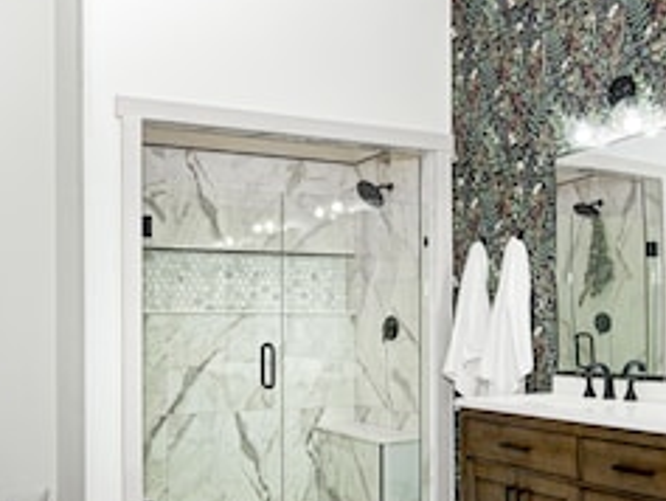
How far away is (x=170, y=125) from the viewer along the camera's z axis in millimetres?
4016

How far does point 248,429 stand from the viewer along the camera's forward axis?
476 cm

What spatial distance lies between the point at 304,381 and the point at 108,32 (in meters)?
2.23

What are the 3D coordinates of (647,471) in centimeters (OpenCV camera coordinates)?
(100, 72, 271)

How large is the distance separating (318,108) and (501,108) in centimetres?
91

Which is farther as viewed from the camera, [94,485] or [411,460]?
[411,460]

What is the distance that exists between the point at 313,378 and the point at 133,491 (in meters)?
1.55

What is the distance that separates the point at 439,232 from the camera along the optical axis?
4577 mm

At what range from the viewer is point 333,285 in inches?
197

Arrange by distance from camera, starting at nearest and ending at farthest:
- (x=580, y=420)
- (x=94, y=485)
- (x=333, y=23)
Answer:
(x=580, y=420) < (x=94, y=485) < (x=333, y=23)

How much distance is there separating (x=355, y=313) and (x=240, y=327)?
69 cm

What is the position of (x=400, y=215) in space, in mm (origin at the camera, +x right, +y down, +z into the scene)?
(370, -180, 4824)

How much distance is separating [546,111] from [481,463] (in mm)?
1665

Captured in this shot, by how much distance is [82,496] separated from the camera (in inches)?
144

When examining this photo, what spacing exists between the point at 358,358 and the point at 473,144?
1388mm

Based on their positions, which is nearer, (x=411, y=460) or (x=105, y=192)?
(x=105, y=192)

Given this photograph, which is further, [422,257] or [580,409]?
[422,257]

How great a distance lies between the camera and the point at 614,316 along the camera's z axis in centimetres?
359

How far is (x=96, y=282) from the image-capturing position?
12.2ft

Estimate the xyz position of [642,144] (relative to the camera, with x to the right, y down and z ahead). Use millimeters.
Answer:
(1224, -403, 3501)

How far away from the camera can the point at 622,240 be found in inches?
141

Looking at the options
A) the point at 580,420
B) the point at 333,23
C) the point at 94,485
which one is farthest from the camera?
the point at 333,23

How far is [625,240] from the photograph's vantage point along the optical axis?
3.57 metres
